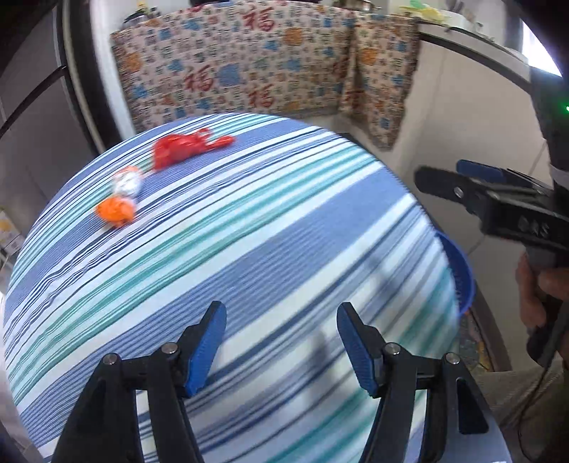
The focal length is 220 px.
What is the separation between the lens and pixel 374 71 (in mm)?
586

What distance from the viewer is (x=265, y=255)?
18.1 cm

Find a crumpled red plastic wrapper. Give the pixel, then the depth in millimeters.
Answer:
[185, 146], 257 millimeters

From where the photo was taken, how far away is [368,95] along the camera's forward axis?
0.688 metres

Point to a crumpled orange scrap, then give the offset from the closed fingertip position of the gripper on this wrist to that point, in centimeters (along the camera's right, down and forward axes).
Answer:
[116,212], offset (-18.0, -7.1, 5.8)

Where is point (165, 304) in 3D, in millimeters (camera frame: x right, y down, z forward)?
(-91, 47, 152)

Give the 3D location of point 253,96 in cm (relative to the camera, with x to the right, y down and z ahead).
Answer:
(-10.7, -59.7, 72.7)

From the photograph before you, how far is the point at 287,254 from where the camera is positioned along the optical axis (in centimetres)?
18.2

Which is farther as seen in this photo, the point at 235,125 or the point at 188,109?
the point at 188,109

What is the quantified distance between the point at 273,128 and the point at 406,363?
0.361 m

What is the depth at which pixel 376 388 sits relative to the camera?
0.060m

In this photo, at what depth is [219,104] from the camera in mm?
711

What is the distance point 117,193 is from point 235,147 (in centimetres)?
17.3

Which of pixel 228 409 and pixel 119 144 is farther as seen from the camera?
pixel 119 144

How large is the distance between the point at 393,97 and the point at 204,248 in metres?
0.848

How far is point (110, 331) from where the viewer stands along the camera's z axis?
13.3 centimetres

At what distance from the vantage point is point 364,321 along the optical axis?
148mm

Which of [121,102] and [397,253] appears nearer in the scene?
[397,253]

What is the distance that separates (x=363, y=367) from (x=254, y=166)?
0.242 metres
